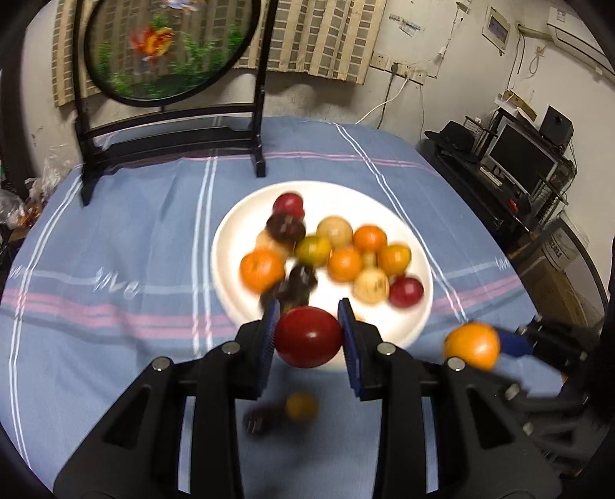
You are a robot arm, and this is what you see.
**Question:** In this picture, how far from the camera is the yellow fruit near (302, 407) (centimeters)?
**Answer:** 15.8 centimeters

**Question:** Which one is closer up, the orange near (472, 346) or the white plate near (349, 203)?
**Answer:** the orange

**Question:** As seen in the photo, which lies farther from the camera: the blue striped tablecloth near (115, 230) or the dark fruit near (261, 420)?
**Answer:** the blue striped tablecloth

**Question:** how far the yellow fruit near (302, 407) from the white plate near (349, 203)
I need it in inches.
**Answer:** 10.6 inches

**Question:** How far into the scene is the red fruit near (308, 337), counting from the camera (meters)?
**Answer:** 0.099 meters

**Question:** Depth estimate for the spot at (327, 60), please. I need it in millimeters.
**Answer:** 682 millimeters

